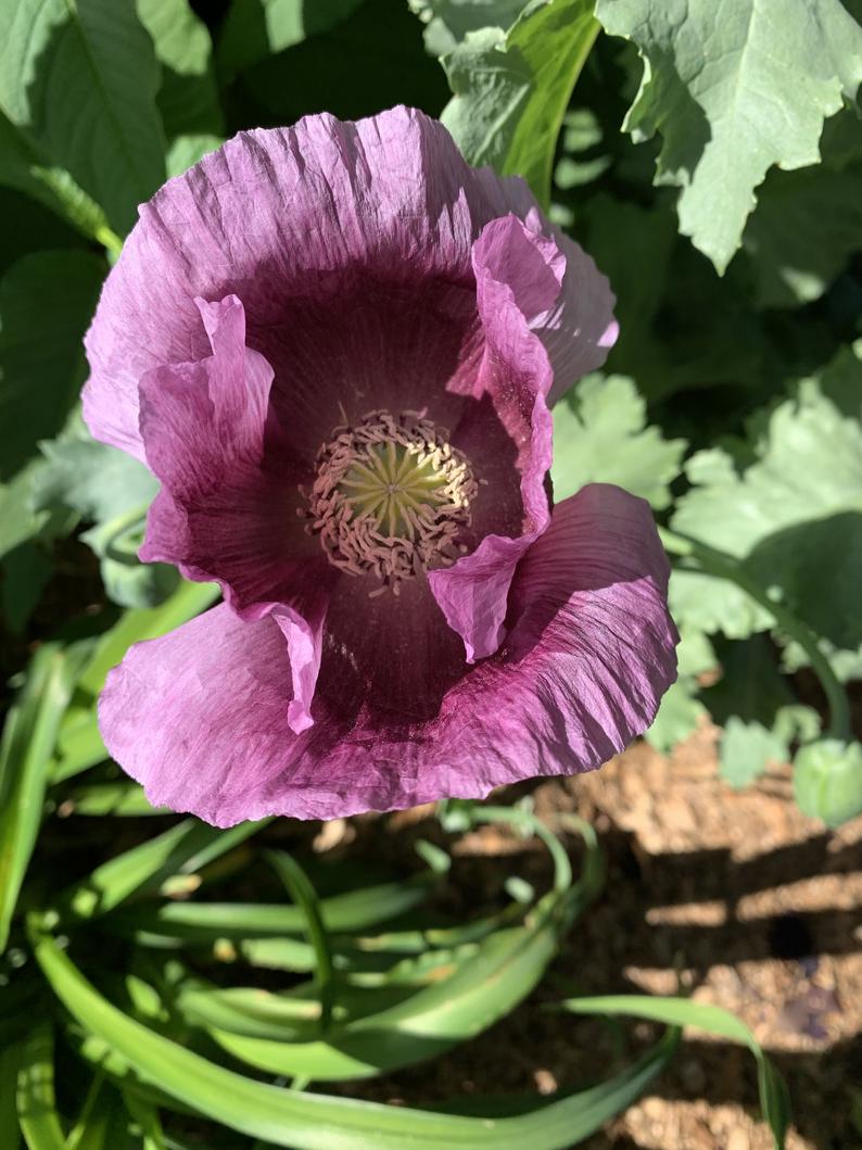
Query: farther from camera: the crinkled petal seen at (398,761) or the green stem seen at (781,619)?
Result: The green stem.
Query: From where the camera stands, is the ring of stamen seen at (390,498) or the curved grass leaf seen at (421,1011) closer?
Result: The ring of stamen.
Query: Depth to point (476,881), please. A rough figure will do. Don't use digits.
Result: Forty-seven centimetres.
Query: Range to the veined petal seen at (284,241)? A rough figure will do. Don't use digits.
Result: Twenty-six centimetres.
